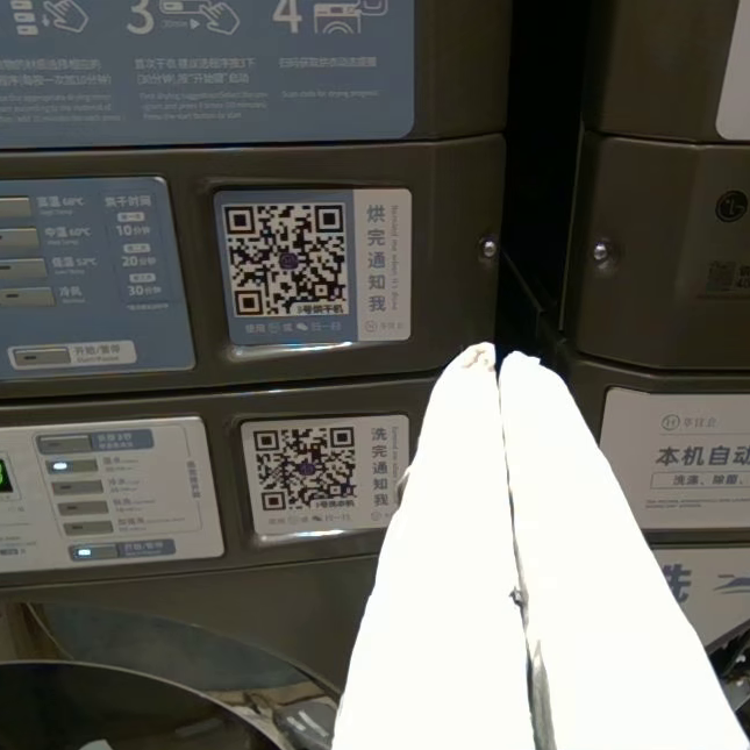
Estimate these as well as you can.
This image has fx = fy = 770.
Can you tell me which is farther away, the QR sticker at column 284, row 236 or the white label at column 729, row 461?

white label

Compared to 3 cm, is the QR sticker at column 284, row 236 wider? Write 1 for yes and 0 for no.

1

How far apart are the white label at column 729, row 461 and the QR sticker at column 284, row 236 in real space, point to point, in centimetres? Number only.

31.1

